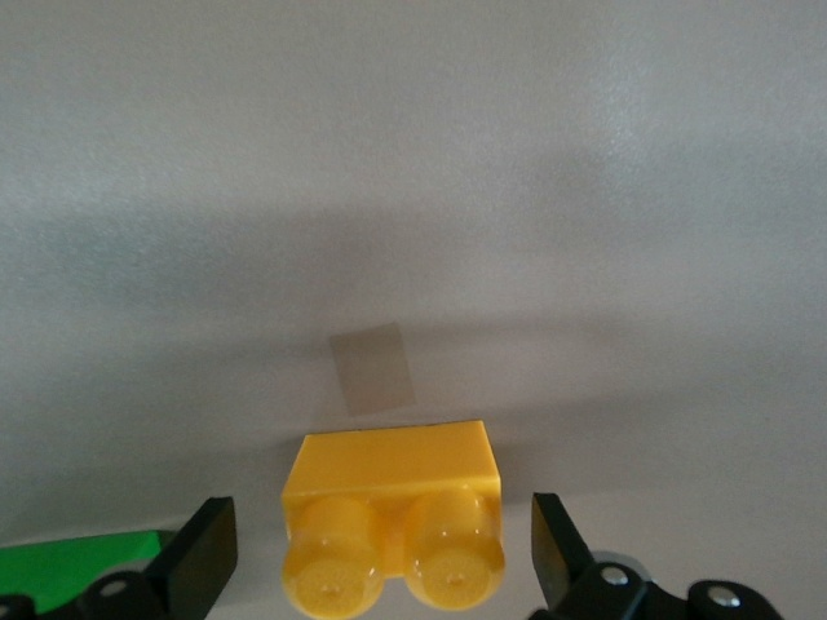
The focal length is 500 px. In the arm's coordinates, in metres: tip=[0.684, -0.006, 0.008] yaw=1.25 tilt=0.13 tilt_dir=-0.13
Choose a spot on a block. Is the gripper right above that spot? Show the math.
Block: pixel (390, 518)
Spot straight below the gripper: (386, 504)
Error right in the picture: about 0.002 m
Error up in the picture: about 0.004 m
Picture right, in the arm's axes = (cos(yaw), sin(yaw)) = (cos(1.25), sin(1.25)) = (0.315, 0.949)
Picture up, in the arm's axes = (-sin(yaw), cos(yaw)) = (-0.949, 0.315)
Move = error right * picture right + error up * picture up = 0.002 * (0.315, 0.949) + 0.004 * (-0.949, 0.315) = (-0.003, 0.003) m
Target = tip + move = (0.684, -0.006) + (-0.003, 0.003) = (0.681, -0.003) m
Length of the move = sqrt((-0.003)^2 + 0.003^2) = 0.004 m
Lined up (within 0.02 m)? 0.004 < 0.02, so yes
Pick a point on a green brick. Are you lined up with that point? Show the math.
Green brick: pixel (78, 568)
Spot straight below the gripper: (386, 504)
Error right in the picture: about -0.108 m
Error up in the picture: about -0.026 m
Picture right, in the arm's axes = (cos(yaw), sin(yaw)) = (cos(1.25), sin(1.25)) = (0.315, 0.949)
Picture up, in the arm's axes = (-sin(yaw), cos(yaw)) = (-0.949, 0.315)
Move = error right * picture right + error up * picture up = -0.108 * (0.315, 0.949) + (-0.026) * (-0.949, 0.315) = (-0.009, -0.111) m
Target = tip + move = (0.684, -0.006) + (-0.009, -0.111) = (0.675, -0.117) m
Length of the move = sqrt((-0.009)^2 + (-0.111)^2) = 0.111 m
Lined up (within 0.02 m)? 0.111 >= 0.02, so no
